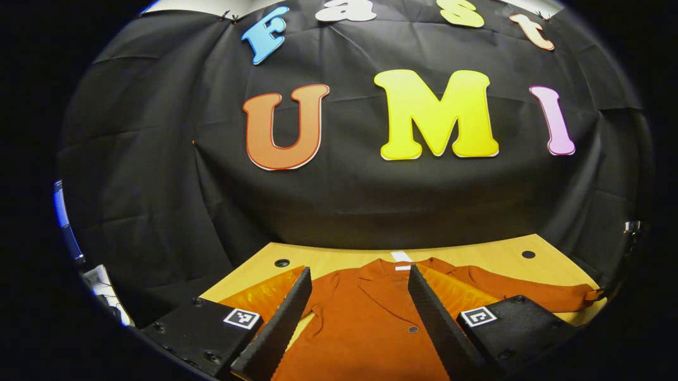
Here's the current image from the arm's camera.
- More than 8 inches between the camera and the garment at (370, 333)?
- Yes
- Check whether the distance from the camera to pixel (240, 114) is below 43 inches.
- Yes
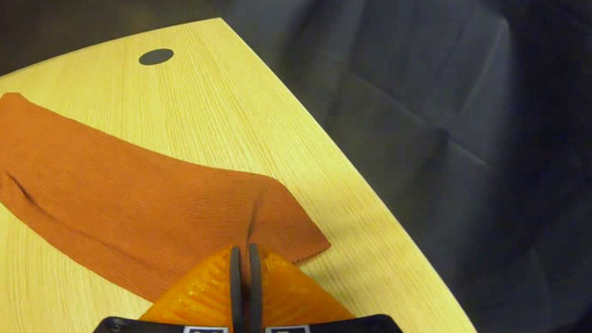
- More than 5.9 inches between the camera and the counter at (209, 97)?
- Yes
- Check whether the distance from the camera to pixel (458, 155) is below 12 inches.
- No
